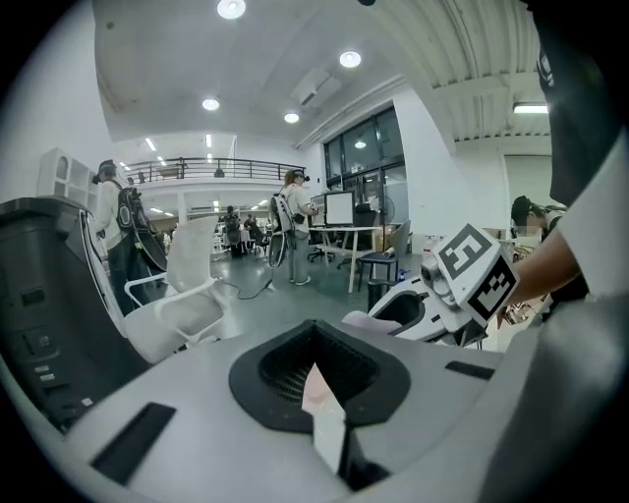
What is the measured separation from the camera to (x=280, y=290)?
1886 millimetres

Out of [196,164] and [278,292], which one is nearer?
[278,292]

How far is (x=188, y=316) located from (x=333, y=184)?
6361 millimetres

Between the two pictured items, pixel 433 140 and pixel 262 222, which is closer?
pixel 433 140

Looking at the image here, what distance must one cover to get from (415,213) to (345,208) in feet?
8.713

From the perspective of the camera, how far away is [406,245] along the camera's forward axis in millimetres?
1392

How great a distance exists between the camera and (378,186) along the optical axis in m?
4.378

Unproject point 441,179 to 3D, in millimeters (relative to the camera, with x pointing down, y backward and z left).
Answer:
(-1622, -2574, -2988)

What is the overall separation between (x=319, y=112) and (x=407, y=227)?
6.062m

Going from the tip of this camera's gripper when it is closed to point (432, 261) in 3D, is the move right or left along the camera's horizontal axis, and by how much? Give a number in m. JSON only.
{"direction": "right", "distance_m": 0.138}

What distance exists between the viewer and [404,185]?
3.690 meters

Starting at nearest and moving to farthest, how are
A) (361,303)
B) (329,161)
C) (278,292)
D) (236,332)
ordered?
(236,332) < (361,303) < (278,292) < (329,161)

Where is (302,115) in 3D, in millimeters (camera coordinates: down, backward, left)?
(-5228, -4576, 402)

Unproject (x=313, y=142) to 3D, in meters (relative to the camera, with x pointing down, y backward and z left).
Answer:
(-4.756, -5.758, -0.022)

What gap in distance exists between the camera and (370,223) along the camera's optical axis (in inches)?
97.58

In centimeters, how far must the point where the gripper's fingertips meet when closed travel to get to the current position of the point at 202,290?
62.7

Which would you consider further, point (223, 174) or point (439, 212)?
point (223, 174)

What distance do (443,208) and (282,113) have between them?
617.9 centimetres

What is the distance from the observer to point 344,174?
5.330 metres

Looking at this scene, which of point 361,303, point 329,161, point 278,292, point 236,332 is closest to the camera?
point 236,332

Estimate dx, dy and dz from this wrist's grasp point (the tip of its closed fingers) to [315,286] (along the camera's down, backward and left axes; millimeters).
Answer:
(449, -1844, -38)

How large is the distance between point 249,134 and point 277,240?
230.27 inches

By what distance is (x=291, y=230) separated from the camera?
5.698 feet

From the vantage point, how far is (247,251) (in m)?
4.289

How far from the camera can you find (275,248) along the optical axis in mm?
1798

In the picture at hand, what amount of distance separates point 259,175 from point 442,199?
6.148 meters

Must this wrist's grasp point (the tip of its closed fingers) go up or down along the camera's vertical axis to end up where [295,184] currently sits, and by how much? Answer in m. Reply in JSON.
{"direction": "up", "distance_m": 0.878}
